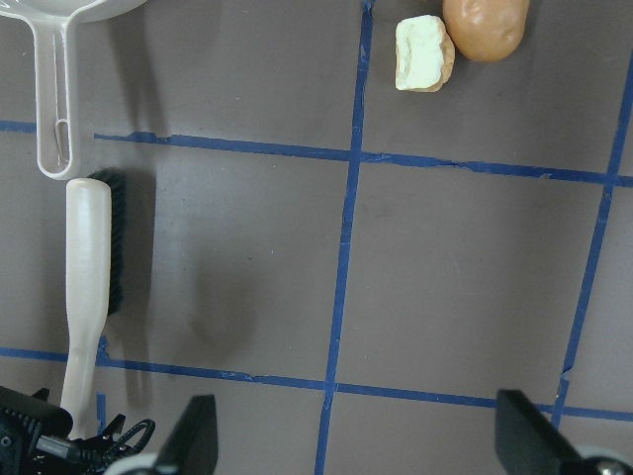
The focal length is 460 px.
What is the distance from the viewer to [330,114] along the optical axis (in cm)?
42.3

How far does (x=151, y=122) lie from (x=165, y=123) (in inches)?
0.53

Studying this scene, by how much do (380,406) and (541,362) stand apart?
16.9 cm

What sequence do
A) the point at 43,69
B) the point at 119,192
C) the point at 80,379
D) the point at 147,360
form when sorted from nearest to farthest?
1. the point at 43,69
2. the point at 80,379
3. the point at 119,192
4. the point at 147,360

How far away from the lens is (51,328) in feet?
1.585

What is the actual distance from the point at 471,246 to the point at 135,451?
1.164ft

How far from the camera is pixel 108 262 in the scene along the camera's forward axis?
1.365ft

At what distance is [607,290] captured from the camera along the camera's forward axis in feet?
1.462

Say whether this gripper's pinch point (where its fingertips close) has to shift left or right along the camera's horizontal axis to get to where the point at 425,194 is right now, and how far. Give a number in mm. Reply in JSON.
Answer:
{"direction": "right", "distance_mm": 89}

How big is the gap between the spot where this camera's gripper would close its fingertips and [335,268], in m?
0.295

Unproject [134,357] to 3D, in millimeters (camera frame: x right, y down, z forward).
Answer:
(-195, 127, 485)

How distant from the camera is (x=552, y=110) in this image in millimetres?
413

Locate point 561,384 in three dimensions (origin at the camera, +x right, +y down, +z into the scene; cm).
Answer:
(24.8, 15.0, 46.8)

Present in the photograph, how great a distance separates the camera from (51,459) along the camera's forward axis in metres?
0.330

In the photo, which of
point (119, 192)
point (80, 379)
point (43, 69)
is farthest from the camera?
point (119, 192)

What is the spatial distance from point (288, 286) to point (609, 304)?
1.035 ft

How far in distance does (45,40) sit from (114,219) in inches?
6.60

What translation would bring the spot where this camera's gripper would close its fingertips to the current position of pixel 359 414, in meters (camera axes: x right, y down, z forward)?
(0.031, 0.129, 0.326)

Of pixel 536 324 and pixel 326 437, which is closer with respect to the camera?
pixel 536 324

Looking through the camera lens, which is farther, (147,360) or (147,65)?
(147,360)

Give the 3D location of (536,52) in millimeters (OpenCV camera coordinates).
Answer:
(192, -162, 404)

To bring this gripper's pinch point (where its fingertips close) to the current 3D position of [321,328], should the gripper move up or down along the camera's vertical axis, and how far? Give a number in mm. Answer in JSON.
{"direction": "down", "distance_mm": 34}

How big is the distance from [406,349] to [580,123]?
26.8cm

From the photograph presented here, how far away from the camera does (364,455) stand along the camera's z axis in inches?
19.53

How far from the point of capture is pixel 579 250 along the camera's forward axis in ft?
1.439

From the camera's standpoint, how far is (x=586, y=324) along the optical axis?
1.489 feet

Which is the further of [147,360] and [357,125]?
[147,360]
